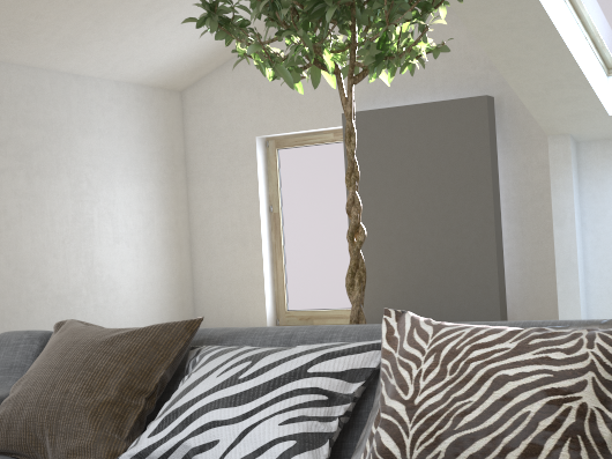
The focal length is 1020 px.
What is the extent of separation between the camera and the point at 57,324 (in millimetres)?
2833

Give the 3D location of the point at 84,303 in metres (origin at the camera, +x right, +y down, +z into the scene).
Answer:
(-2.19, 0.74, 10.52)

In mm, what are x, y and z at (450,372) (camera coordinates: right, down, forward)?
(259, 257, 1818)

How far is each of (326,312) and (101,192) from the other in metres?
2.69

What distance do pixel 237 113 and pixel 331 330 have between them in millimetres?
9367

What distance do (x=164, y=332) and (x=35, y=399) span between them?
13.5 inches

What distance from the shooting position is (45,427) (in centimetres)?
246

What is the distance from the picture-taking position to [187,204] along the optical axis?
472 inches

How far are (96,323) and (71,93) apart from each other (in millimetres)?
2318

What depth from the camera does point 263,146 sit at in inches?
457

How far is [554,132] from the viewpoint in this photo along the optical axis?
8579 mm

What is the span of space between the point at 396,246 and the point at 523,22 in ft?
11.8

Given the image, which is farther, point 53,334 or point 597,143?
point 597,143

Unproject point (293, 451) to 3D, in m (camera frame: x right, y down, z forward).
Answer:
(-0.02, 0.44, 2.04)

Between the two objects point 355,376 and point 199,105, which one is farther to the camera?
point 199,105

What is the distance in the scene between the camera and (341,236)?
36.7 ft

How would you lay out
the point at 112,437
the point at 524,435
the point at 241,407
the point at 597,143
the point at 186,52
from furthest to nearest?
the point at 186,52
the point at 597,143
the point at 112,437
the point at 241,407
the point at 524,435

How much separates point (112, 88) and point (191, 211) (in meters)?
1.72

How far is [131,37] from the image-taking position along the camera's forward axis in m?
10.3

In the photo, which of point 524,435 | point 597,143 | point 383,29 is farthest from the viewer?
point 597,143

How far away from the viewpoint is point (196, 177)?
470 inches

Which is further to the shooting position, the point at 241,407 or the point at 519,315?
the point at 519,315

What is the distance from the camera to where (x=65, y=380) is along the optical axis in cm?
248
